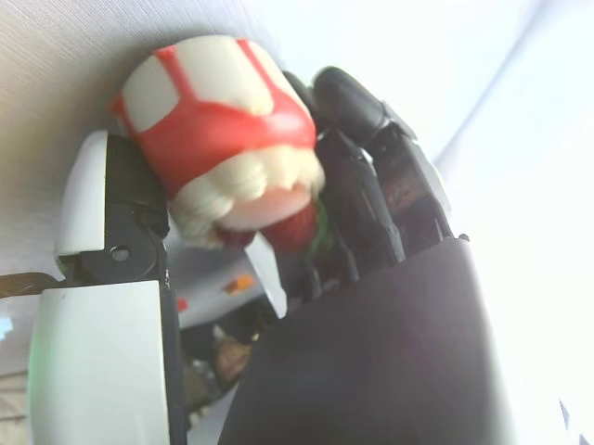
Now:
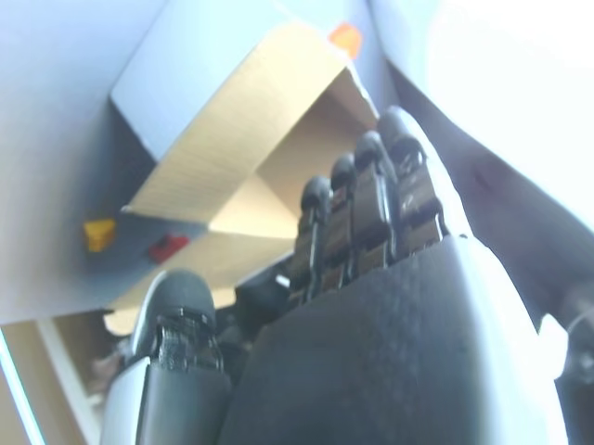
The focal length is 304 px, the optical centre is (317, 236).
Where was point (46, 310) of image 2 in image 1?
[8, 368]
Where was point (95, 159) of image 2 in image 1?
[176, 258]
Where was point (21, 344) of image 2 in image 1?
out of view
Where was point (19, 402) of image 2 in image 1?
out of view
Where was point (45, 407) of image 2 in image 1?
out of view
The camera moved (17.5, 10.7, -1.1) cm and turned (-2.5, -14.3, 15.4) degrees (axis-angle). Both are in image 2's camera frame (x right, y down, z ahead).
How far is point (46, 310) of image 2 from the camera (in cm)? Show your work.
In image 1: (8, 368)
Lens distortion: too large to triangulate
Estimated depth ≈ 42.5 cm
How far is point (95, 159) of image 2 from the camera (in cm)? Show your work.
In image 1: (176, 258)
Lens distortion: small
Without the rotation = (176, 258) rotated by (2.5, 14.3, -15.4) degrees = (268, 268)
Disparity in x = 268 - 95 = 173 px
Pixels from centre = 268 - 317 = -49 px
Depth = (focal length × move right - pixels from centre × move ahead) / disparity = (304 × 17.5 - (-49) × (-1.1)) / 173 = (5320 - 53.9) / 173 = 5266.1 / 173 = 30.4 cm
